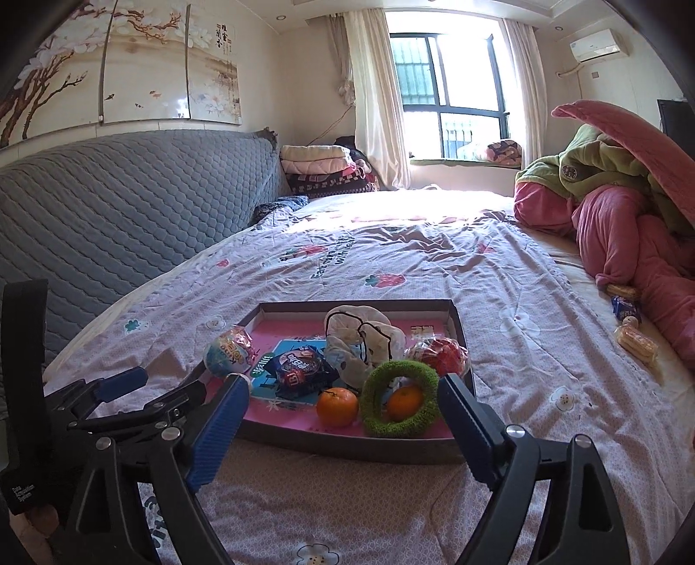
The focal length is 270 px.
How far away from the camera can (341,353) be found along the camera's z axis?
268mm

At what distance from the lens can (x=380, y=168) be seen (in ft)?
7.716

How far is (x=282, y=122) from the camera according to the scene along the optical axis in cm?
214.3

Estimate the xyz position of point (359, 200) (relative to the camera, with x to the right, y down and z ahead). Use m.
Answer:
(0.076, -0.545, 1.322)

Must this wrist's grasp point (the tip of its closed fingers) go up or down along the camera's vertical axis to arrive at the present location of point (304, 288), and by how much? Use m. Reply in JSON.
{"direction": "up", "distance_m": 0.068}

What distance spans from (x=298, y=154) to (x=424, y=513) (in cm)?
207.4

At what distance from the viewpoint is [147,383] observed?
0.308 meters

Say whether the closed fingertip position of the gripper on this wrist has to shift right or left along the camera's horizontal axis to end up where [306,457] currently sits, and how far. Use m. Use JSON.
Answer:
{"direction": "left", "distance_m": 0.035}

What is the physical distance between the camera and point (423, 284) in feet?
1.553

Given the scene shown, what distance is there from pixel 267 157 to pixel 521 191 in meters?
1.508

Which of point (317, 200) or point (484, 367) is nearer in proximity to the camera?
point (484, 367)

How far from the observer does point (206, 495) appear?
0.550ft

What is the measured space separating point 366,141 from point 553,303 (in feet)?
8.184

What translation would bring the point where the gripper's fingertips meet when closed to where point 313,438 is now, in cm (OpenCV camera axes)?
(-2.6, 7.1, 6.5)

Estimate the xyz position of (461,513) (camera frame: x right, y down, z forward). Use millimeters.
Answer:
(85, 152, 136)

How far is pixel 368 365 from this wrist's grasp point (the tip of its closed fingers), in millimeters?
143

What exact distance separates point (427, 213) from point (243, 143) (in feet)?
3.903

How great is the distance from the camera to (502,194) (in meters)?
2.381

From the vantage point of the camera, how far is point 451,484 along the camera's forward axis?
16.1 centimetres

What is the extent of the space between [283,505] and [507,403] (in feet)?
0.733

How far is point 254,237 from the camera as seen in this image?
0.845 meters

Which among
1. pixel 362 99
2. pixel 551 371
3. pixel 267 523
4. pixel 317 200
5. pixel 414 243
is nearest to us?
pixel 267 523

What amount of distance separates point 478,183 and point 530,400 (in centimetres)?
288.2

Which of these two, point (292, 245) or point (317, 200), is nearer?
point (292, 245)

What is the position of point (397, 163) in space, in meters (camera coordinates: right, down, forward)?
(0.522, -1.397, 2.344)

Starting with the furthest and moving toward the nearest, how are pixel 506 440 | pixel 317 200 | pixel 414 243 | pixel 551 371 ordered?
pixel 317 200 > pixel 414 243 > pixel 551 371 > pixel 506 440

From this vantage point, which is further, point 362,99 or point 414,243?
point 362,99
